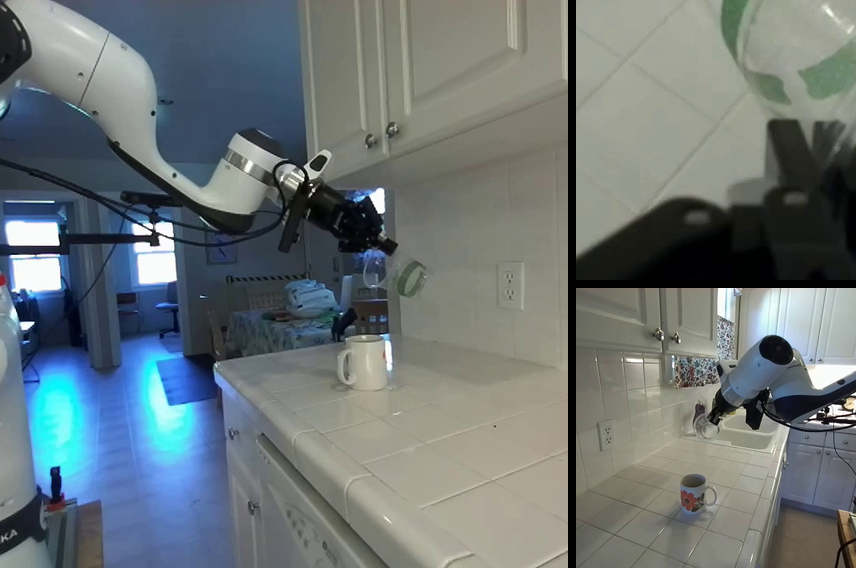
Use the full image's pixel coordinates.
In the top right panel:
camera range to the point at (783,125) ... 0.162 m
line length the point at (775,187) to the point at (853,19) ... 0.059 m
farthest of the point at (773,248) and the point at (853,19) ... the point at (853,19)
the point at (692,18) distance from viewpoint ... 0.704 m
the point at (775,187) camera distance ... 0.132 m
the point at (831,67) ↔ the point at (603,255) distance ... 0.082 m
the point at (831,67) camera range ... 0.169 m
